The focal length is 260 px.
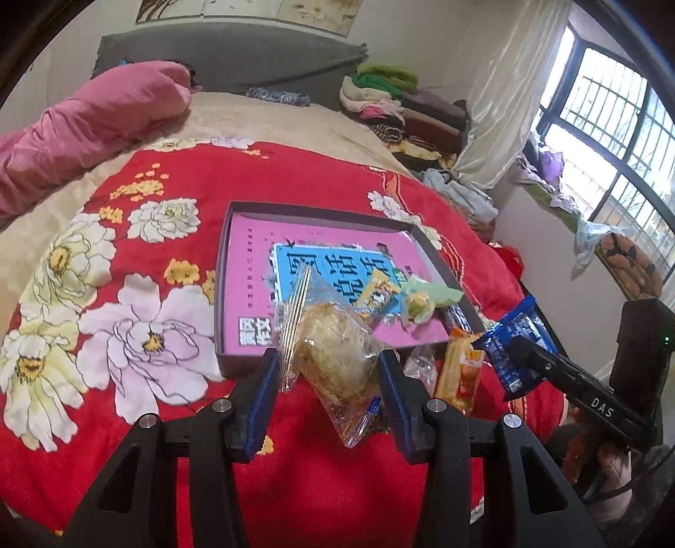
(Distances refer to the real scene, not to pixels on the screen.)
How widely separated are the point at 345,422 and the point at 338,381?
1.04 inches

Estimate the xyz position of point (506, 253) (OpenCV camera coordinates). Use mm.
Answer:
(1078, -217, 1348)

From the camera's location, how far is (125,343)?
0.168 m

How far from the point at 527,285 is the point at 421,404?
186.6 cm

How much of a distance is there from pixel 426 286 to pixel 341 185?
30.4 cm

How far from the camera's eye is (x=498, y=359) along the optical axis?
0.589 ft

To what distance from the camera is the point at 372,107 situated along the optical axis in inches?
54.64

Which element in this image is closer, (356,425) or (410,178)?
(356,425)

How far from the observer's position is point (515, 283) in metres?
0.464

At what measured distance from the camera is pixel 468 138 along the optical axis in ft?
4.867

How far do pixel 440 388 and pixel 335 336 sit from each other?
0.172 m

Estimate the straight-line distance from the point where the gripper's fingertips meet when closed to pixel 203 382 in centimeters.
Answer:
11.4

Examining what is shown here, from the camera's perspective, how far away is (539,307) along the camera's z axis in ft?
4.391

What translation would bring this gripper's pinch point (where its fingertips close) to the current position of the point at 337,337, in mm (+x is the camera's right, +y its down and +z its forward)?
(3, -13, -15)

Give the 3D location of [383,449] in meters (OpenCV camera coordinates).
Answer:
(0.045, 0.141, 0.194)

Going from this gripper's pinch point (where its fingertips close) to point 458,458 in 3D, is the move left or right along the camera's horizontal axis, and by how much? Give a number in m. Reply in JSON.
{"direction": "right", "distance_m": 0.034}

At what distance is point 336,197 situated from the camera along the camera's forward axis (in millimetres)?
478

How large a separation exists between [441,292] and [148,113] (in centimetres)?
81.9

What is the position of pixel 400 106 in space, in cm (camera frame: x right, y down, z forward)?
(47.4, -127.0, 144.2)

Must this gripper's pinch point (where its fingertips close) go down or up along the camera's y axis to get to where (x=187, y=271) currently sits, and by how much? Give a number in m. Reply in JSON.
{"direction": "up", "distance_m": 0.053}

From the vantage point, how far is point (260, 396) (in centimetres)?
8.4

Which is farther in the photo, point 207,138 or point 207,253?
point 207,138

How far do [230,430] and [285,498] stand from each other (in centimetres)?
13.3

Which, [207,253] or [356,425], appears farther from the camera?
[207,253]

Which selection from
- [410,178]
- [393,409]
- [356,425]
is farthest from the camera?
[410,178]

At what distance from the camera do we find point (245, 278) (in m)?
0.272

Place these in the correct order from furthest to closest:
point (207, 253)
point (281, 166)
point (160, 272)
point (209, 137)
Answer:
point (209, 137)
point (281, 166)
point (207, 253)
point (160, 272)
